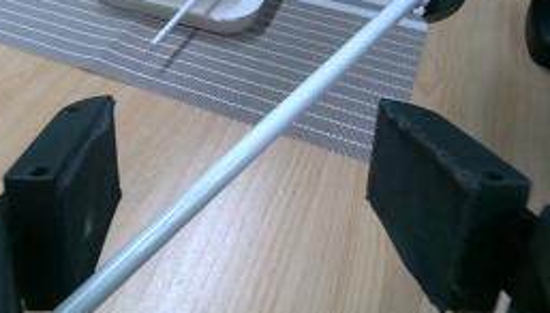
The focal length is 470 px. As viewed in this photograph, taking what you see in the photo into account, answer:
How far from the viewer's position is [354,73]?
34.8cm

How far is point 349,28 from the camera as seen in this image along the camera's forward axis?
381 mm

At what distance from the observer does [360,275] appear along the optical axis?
9.83 inches

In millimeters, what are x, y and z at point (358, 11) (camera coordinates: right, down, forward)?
(69, -122, 398)

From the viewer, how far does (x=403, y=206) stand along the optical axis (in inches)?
3.94

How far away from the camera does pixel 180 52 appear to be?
0.347m

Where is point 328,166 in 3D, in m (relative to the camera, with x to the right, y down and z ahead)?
(0.032, 0.006, 0.292)

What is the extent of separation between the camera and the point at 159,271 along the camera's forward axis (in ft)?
0.783

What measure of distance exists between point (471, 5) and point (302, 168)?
0.239 metres

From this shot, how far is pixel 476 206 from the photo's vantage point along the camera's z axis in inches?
3.11

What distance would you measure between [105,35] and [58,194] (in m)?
0.313

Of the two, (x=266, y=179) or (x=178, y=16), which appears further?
(x=178, y=16)

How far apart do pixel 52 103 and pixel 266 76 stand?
0.500ft

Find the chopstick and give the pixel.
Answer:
[266, 133]

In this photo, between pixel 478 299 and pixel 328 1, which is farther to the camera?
pixel 328 1

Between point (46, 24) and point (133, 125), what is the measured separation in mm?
140

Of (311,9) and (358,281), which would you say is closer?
(358,281)

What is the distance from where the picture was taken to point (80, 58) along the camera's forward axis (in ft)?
1.090
